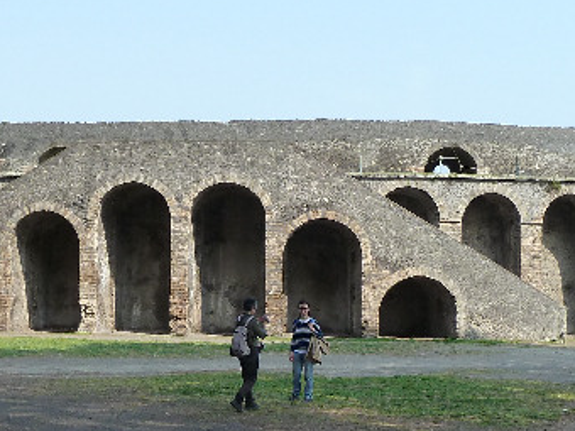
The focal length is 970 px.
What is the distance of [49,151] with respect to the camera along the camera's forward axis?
106 ft

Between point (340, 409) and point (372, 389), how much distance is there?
6.93ft

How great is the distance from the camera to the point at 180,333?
24849 mm

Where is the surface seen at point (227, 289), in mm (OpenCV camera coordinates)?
(-1776, 2204, 28605)

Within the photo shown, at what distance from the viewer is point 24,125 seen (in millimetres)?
32701

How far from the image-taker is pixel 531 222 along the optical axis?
28.9 metres

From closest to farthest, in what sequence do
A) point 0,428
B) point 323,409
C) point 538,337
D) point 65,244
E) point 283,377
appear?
point 0,428, point 323,409, point 283,377, point 538,337, point 65,244

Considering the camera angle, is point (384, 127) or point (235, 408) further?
point (384, 127)

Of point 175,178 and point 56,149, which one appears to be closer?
point 175,178

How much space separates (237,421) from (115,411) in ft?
4.85

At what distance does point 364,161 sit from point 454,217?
368 cm

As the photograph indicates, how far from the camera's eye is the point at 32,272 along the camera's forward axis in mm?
26569

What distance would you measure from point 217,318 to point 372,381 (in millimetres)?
14805

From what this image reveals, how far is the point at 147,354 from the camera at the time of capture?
19.0m

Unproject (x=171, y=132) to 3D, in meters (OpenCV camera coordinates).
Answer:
(-3.75, -2.66, 31.64)

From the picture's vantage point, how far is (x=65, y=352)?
1898 centimetres

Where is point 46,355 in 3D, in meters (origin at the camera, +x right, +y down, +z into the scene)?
(-4.53, 2.64, 18.14)

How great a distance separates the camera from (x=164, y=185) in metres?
25.5

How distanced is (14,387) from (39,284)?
15.0 metres

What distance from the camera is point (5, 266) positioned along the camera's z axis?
24674 mm

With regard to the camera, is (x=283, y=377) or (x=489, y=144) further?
(x=489, y=144)

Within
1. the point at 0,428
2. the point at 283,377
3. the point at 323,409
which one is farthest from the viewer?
the point at 283,377

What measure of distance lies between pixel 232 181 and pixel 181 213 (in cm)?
157
